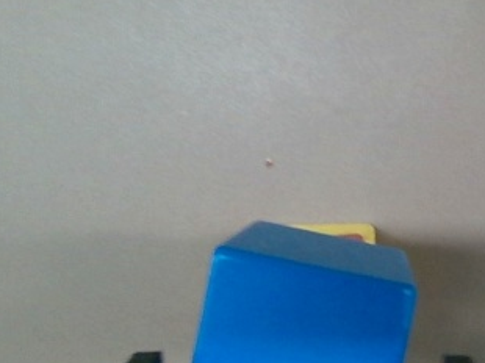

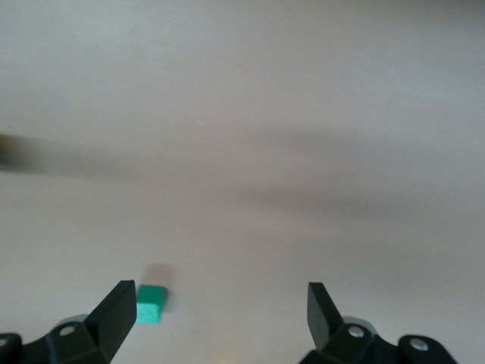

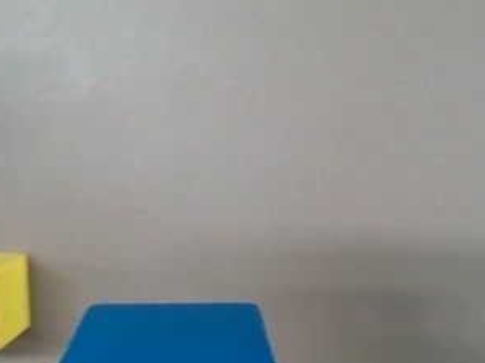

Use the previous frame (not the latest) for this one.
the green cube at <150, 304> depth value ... 52 cm
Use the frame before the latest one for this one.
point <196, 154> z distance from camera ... 48 cm
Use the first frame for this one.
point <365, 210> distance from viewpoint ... 28 cm
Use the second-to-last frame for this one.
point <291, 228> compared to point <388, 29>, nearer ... point <388, 29>
